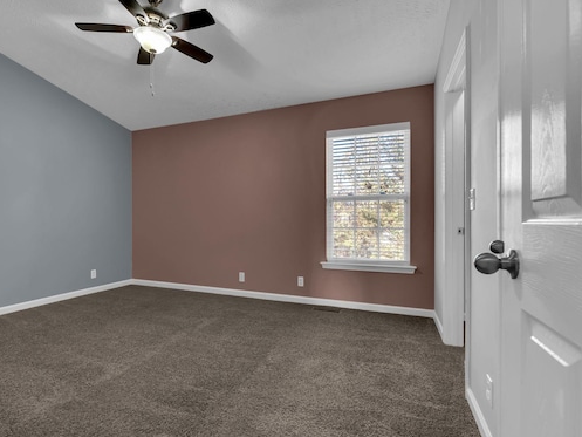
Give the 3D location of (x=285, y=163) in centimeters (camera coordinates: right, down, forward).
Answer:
(-9, -70, 430)

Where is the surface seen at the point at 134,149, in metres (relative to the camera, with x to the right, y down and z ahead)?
(-2.54, -1.11, 5.24)

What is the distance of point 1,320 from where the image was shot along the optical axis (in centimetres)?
332

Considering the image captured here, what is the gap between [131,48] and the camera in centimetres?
329

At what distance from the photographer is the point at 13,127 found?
369 centimetres

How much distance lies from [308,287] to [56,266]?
3.26 metres

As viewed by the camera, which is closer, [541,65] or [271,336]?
[541,65]

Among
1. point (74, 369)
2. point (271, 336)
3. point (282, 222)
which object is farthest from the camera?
point (282, 222)

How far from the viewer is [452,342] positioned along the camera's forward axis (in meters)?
2.88

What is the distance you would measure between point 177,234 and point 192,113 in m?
1.79

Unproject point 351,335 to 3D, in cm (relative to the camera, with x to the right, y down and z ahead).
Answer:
(54, 106, 308)

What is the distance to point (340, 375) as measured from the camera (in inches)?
90.5

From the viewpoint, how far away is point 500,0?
87 cm

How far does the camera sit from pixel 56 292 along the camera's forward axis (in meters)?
4.12

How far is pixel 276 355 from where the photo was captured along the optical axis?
261 centimetres

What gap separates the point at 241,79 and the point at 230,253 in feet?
7.40

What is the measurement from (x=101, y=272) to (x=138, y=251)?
0.64 metres

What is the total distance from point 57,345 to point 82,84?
10.3 ft

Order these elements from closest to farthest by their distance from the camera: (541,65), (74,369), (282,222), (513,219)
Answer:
1. (541,65)
2. (513,219)
3. (74,369)
4. (282,222)

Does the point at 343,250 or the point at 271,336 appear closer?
the point at 271,336

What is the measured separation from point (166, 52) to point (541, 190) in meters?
3.58

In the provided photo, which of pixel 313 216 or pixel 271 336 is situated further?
pixel 313 216

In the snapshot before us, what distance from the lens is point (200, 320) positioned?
11.3 feet
